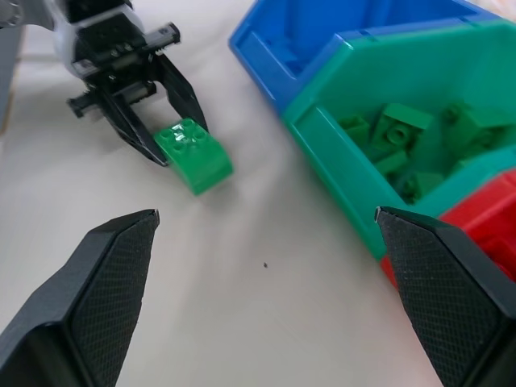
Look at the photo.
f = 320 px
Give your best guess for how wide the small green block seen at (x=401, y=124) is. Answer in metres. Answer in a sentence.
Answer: I'd say 0.030 metres.
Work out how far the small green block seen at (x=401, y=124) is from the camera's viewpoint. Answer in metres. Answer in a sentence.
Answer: The camera is 0.220 metres from the small green block seen at (x=401, y=124).
